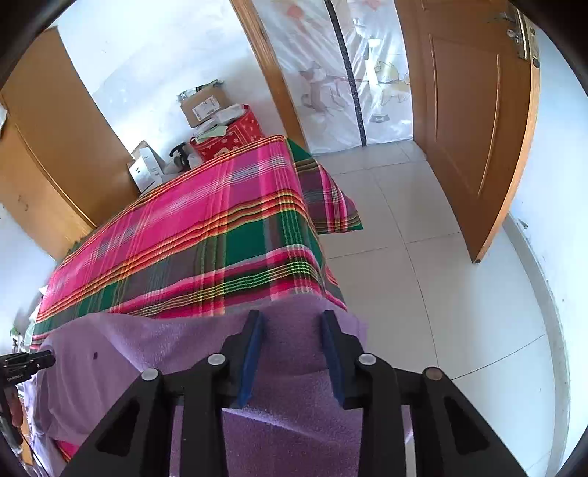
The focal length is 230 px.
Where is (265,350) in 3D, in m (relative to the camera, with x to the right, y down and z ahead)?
(-0.014, 0.049, 0.110)

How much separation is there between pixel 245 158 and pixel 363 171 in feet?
3.892

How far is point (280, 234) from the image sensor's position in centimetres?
16.5

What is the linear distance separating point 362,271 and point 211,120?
0.953m

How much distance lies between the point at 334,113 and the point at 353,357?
1.519 metres

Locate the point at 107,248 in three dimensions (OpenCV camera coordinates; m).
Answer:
(-0.291, -0.013, 0.268)

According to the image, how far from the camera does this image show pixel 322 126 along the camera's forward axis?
129.5 centimetres

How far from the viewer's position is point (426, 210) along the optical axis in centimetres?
96.7

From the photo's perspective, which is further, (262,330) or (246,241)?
(246,241)

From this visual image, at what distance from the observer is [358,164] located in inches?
51.69

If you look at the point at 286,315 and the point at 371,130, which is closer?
the point at 286,315

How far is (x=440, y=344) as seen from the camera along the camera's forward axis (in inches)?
24.98

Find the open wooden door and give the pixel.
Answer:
(478, 121)

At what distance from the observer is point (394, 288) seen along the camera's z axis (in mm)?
818

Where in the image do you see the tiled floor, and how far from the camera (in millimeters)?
(423, 257), 846 millimeters

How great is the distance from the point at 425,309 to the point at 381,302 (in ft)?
0.593

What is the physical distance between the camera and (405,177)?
1134 millimetres

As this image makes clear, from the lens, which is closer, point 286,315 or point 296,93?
point 286,315

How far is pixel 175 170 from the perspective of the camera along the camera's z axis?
1.112 meters
